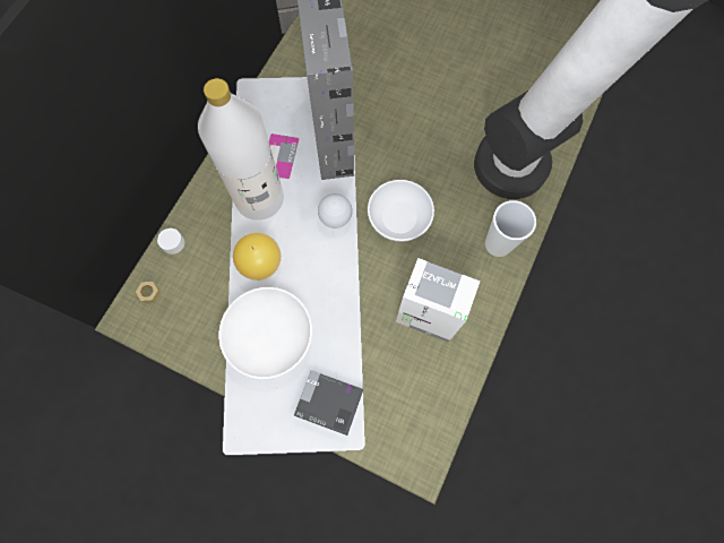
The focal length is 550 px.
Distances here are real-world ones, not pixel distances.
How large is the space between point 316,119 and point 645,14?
437 mm

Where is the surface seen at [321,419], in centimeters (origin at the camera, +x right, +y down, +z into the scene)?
(-6.1, 22.4, 83.6)

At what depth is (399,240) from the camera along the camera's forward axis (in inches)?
36.13

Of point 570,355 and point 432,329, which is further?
point 570,355

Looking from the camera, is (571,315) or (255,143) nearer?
(255,143)

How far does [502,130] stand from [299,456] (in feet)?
4.14

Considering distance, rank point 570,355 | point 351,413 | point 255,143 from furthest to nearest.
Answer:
point 570,355 → point 351,413 → point 255,143

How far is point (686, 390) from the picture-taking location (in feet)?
5.91

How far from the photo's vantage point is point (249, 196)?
34.40 inches

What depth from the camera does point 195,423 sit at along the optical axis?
5.777 feet

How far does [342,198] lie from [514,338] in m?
1.13

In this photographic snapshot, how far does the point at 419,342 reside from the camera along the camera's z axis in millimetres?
902

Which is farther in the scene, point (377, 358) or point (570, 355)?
point (570, 355)

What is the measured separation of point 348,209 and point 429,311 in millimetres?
246

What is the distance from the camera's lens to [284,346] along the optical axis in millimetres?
894

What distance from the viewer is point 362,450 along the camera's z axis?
85.0cm

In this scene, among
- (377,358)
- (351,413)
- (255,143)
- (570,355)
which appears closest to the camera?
(255,143)

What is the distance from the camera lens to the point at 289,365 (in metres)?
0.87

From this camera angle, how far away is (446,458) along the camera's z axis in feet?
2.78

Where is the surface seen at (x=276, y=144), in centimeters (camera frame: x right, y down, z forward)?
(-15.7, -23.4, 101.1)

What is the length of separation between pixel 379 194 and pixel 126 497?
4.405 ft

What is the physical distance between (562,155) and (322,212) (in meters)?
0.46

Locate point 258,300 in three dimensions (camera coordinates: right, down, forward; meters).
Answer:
(-0.170, 0.047, 0.902)
